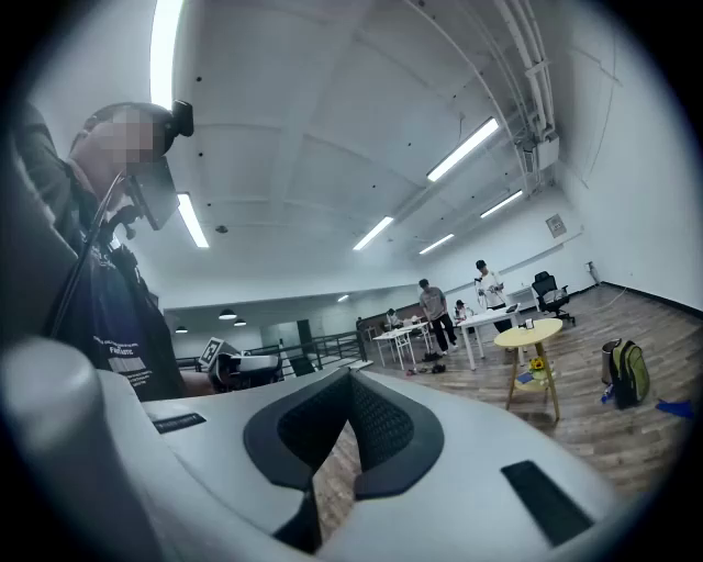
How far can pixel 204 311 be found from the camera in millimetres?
6736

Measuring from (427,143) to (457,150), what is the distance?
3.507 ft

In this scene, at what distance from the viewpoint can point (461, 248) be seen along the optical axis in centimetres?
564.7

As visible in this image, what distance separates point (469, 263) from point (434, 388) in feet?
16.720

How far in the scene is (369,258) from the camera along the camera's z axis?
5.904 metres

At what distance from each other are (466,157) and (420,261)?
5098 millimetres

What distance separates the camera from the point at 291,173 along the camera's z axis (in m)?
2.764

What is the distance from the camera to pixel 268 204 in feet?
10.928

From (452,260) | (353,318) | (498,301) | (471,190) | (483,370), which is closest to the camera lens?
(483,370)

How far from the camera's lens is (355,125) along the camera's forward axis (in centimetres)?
208.9

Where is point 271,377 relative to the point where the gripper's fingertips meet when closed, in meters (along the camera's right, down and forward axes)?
(-0.143, 0.139, 0.174)

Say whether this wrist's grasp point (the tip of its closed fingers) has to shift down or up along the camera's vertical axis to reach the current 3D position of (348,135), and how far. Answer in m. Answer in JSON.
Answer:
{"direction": "up", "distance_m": 2.400}

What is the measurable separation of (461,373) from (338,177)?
4.253 meters

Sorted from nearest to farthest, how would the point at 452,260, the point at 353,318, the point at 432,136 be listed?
the point at 432,136
the point at 452,260
the point at 353,318

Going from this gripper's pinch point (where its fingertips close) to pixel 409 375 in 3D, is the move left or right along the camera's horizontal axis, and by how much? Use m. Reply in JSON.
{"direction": "right", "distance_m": 1.215}

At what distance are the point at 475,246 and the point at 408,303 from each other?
3623 millimetres

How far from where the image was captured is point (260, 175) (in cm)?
261.2

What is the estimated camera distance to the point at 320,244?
5.075 meters

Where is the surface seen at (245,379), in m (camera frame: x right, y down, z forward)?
(-0.199, 0.194, 0.262)

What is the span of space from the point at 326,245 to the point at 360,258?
1.282 m

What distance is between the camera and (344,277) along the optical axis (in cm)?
517.6

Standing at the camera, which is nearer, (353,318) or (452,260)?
(452,260)

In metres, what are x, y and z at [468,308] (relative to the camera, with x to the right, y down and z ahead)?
(1.929, 0.491, 2.343)

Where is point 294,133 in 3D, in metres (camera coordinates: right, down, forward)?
(-0.844, -2.269, 2.045)

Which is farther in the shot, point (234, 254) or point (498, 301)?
point (234, 254)

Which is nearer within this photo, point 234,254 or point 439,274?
point 234,254

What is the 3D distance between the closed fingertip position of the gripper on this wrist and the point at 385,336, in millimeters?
4040
